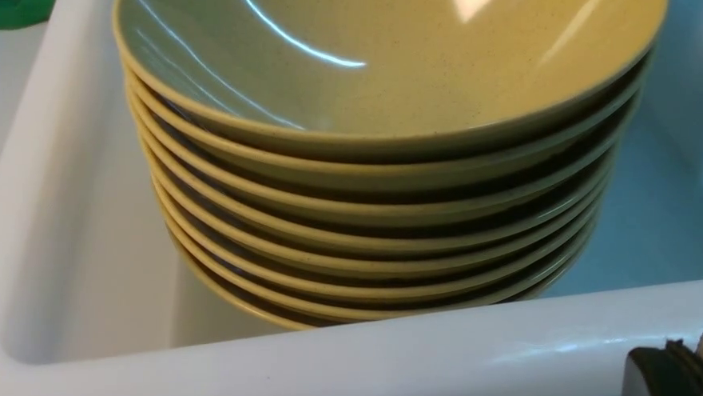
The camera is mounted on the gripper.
[request] The spot at (517, 22) further away than the spot at (302, 337)?
[reply] Yep
[request] Camera distance of the spot at (182, 120)?
[reply] 25.3 cm
[request] I'd like the distance from the camera to the spot at (571, 191).
[reply] 26.3 cm
[request] How much distance lies between the spot at (140, 6) and the spot at (571, 191), point to point?
[reply] 18.9 cm
[request] Which is the more distant of the spot at (383, 183) and the spot at (209, 40)?
[reply] The spot at (209, 40)
[request] Can you tell how far the spot at (140, 6) is from the camera?
[reply] 30.8 cm
[request] distance from the spot at (383, 183) to the spot at (517, 22)?
[reply] 16.6 cm
